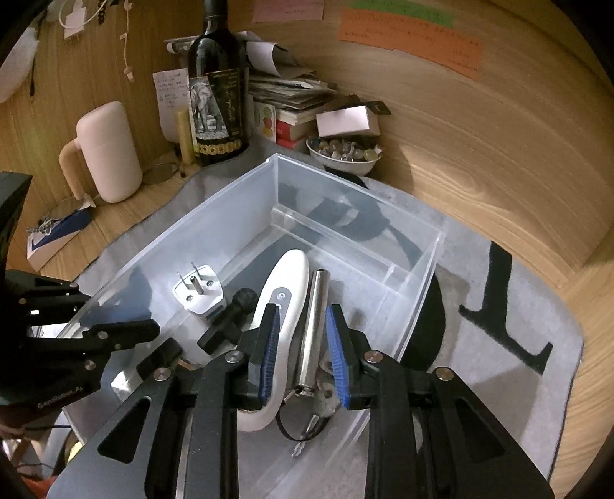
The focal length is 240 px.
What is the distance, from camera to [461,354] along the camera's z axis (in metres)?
0.168

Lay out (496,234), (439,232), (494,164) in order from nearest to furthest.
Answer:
(439,232) → (494,164) → (496,234)

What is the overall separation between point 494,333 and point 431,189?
0.235 m

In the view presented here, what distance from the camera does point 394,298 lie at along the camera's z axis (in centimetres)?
20.3

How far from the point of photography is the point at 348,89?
29.7 centimetres

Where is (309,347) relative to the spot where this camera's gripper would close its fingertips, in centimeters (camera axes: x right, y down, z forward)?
(0.5, 2.8, 2.8)

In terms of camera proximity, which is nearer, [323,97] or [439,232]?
[439,232]

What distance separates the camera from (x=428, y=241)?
165mm

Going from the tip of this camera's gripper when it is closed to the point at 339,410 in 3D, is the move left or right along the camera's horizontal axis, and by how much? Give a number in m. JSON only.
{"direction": "right", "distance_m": 0.026}

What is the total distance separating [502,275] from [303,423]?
0.934 feet

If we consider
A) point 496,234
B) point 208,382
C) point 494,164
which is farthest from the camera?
point 496,234

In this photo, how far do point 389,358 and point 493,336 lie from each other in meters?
0.202

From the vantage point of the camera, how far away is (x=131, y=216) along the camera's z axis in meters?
0.271

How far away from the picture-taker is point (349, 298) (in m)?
0.201

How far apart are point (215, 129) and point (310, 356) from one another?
0.881 feet

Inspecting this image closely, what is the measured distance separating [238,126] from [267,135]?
5.5 centimetres

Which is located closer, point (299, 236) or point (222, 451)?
point (222, 451)

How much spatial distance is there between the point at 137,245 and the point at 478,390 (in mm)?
380

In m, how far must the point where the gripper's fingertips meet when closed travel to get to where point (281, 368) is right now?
0.034

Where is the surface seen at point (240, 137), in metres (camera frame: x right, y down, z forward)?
(-0.081, -0.156, 0.281)

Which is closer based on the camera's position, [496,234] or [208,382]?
[208,382]

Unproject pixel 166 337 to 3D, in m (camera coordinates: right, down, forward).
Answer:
(-0.110, 0.067, 0.164)

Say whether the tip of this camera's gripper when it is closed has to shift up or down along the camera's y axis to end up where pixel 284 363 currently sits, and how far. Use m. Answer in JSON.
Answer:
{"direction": "down", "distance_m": 0.030}

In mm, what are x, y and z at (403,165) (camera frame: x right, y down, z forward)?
(160, -142, 328)

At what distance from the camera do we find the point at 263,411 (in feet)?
0.365

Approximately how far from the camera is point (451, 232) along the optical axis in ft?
0.862

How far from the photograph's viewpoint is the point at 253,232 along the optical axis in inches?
9.10
